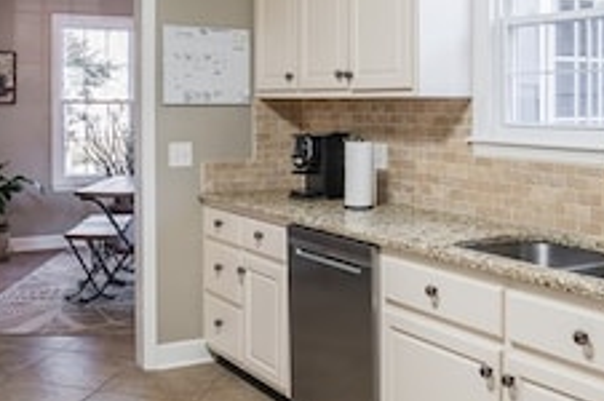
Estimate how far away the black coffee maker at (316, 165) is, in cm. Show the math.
Edge pixels: (319, 132), (319, 198)
Real size ≈ 32.1 cm
Apparent size = 198 - 132 = 66 px
Focal length ≈ 840 px
Depth = focal length * real size / apparent size = 840 * 32.1 / 66 = 408.5 cm
